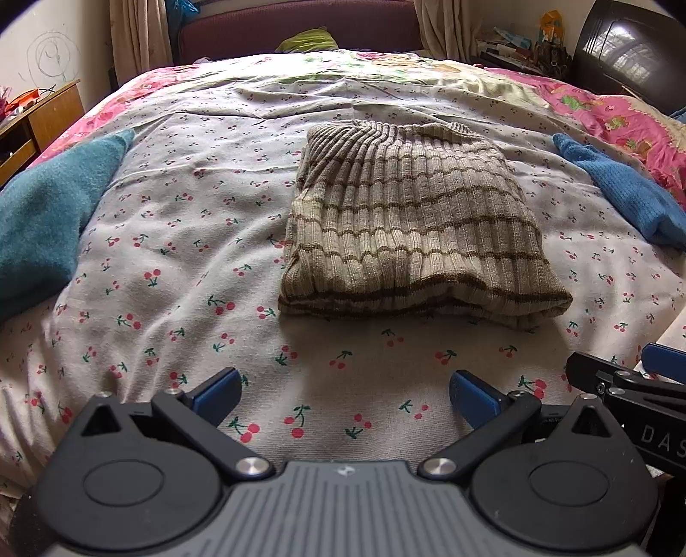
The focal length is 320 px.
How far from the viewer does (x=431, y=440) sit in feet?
0.451

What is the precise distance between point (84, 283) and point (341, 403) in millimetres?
219

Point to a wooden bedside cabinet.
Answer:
(38, 124)

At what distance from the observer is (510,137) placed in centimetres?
40.2

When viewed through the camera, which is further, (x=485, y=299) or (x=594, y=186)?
(x=594, y=186)

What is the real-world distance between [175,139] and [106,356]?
32.6 centimetres

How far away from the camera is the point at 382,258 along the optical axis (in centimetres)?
17.2

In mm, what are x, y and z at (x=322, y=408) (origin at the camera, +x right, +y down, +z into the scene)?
(-12, 54, 150)

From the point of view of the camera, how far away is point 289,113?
0.430 meters

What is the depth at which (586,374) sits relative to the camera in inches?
4.77

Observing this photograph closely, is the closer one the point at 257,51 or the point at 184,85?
the point at 184,85

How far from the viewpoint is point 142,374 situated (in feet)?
0.522

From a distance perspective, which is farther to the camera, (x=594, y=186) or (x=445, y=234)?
(x=594, y=186)

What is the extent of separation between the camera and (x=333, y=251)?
175 mm

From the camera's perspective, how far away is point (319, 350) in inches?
6.88

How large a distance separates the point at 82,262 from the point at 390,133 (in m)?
0.322

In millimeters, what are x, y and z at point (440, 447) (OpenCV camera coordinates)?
(44, 70, 135)
